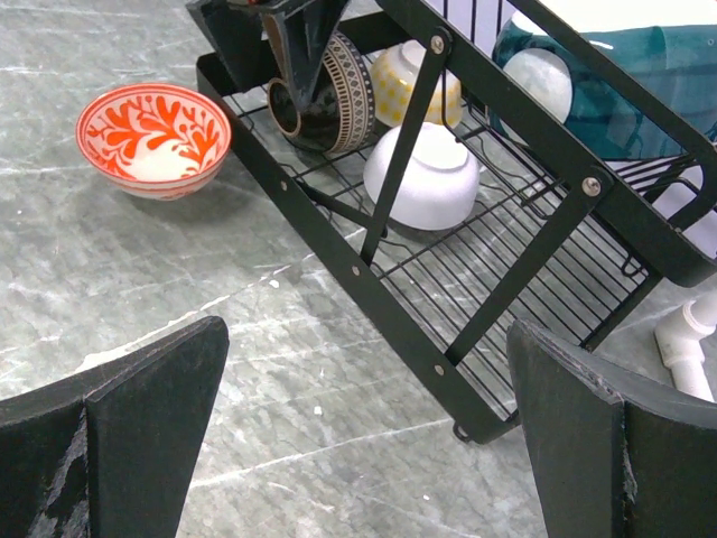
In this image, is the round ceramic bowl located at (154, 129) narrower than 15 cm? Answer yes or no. yes
